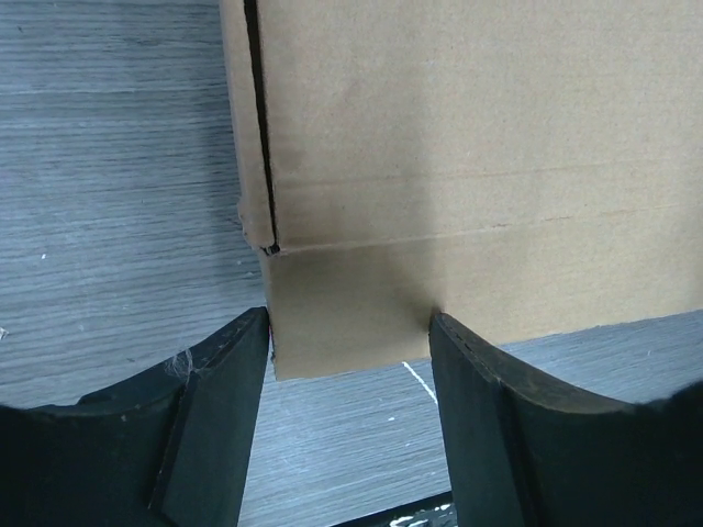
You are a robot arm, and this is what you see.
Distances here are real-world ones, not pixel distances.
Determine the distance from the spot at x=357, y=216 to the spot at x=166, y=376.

3 in.

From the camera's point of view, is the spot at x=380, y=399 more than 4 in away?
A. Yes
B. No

A

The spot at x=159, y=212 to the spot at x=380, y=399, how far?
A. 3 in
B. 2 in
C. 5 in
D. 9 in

C

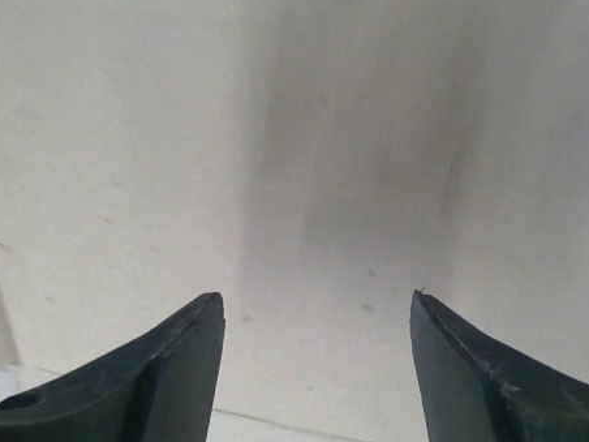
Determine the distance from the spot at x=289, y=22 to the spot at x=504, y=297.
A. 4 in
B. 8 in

A

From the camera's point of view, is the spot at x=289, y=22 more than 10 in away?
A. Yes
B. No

B

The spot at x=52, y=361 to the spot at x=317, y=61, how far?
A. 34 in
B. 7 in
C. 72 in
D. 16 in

B

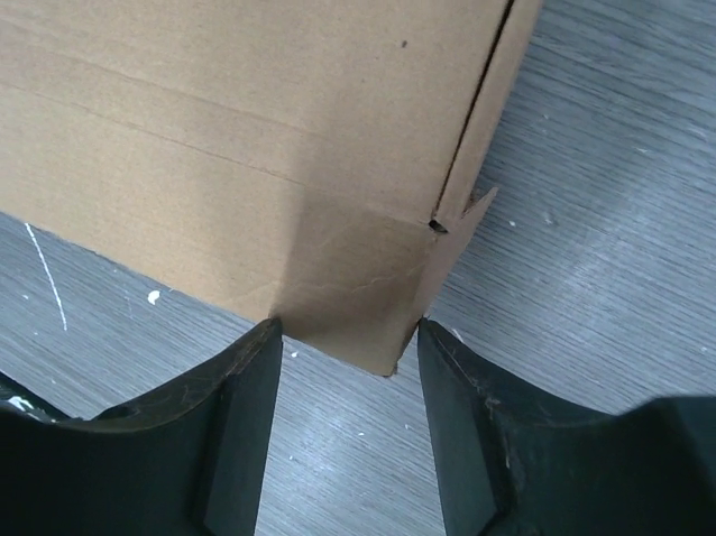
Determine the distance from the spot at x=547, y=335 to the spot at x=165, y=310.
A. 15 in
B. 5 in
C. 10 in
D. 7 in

D

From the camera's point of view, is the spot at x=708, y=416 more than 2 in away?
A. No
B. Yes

A

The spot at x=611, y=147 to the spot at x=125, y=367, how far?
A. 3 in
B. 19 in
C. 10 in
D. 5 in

C

